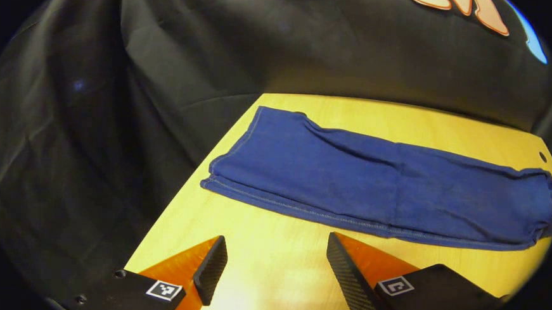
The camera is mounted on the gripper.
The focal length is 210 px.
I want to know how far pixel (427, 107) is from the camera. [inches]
15.5 inches

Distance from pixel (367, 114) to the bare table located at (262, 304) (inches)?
16.8 inches

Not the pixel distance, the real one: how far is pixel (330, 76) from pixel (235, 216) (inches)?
15.8 inches

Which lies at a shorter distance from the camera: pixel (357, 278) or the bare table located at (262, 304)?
Pixel (357, 278)

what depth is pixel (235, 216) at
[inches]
10.4 inches

